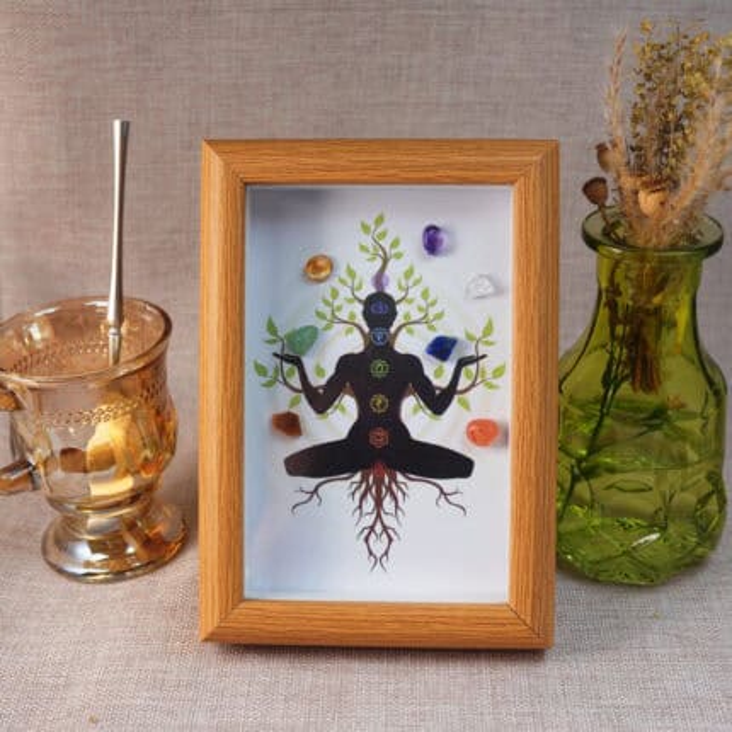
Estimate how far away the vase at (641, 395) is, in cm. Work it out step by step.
Edges: (613, 208), (609, 582)
Real span ≈ 14.7 cm
Apparent span = √((613 - 609)² + (582 - 208)²) = 374 px
Focal length ≈ 1270 px
Distance from the camera = focal length × real span / apparent span = 1270 × 14.7 / 374 = 49.9 cm
